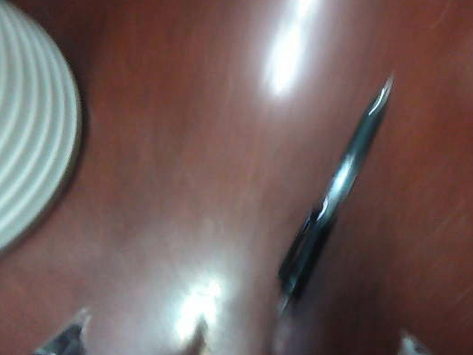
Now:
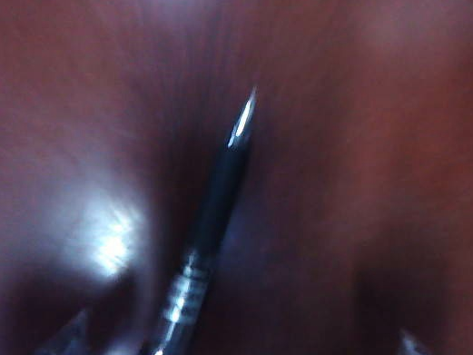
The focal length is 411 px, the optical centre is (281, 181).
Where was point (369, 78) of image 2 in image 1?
[465, 79]
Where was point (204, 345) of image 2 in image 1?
[347, 218]
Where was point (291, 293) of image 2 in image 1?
[406, 199]
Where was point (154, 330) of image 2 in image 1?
[318, 202]
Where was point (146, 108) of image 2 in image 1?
[326, 82]
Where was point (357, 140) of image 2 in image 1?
[456, 114]
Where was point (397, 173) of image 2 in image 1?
out of view
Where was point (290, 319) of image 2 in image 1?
[405, 214]
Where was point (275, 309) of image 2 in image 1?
[395, 206]
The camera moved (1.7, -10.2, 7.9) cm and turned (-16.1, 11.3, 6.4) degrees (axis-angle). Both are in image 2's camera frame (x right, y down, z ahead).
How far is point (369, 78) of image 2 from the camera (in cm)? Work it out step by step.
Match in image 1: (465, 79)
Lens distortion: small
With the camera's turn undone = (465, 79) rotated by (16.1, -11.3, -6.4) degrees = (371, -62)
Parallax in y = -62 - 78 = -140 px
Pixels from centre = -62 - 181 = -243 px
Depth = (focal length * move down - pixels from centre * move ahead) / parallax = (411 * (-10.2) - (-243) * 7.9) / (-140) = (-4192.2 - (-1919.7)) / (-140) = -2272.5 / (-140) = 16.2 cm
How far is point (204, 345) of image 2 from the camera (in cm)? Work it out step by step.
Match in image 1: (347, 218)
Lens distortion: small
With the camera's turn undone = (347, 218) rotated by (16.1, -11.3, -6.4) degrees = (263, 98)
Parallax in y = 98 - 345 = -247 px
Pixels from centre = 98 - 181 = -83 px
Depth = (focal length * move down - pixels from centre * move ahead) / parallax = (411 * (-10.2) - (-83) * 7.9) / (-247) = (-4192.2 - (-655.7)) / (-247) = -3536.5 / (-247) = 14.3 cm
